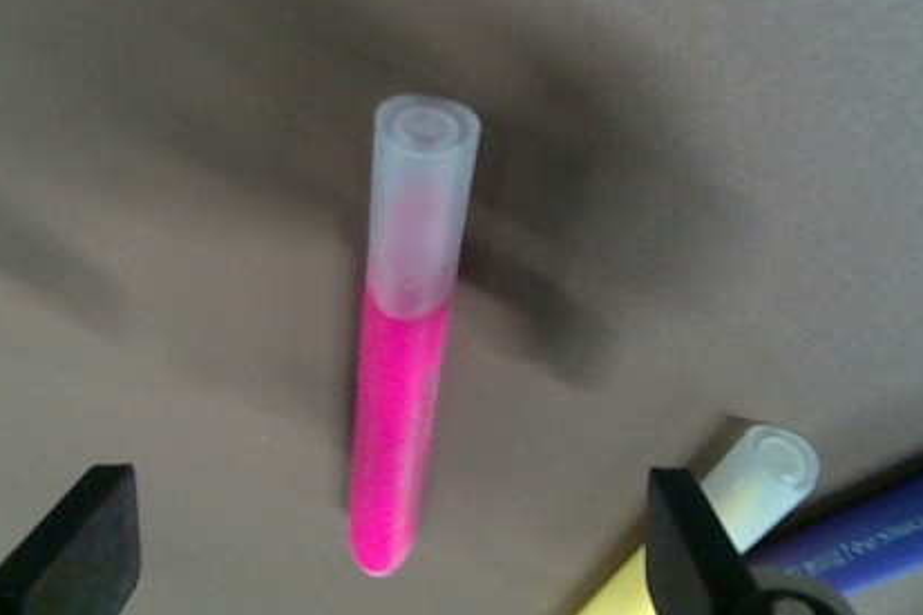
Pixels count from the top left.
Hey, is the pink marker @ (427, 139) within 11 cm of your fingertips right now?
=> Yes
